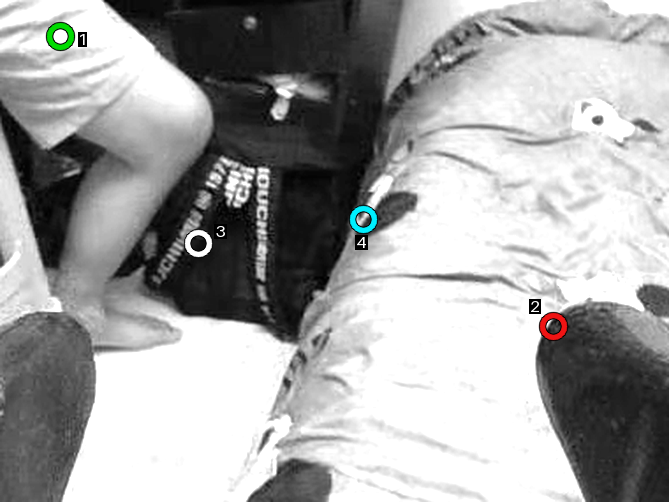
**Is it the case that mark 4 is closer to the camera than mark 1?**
No

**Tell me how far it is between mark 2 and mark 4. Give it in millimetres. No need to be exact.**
823

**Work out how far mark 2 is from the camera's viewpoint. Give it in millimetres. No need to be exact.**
103

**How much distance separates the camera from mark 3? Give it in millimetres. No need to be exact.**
1185

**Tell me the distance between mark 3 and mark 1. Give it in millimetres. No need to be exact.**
455

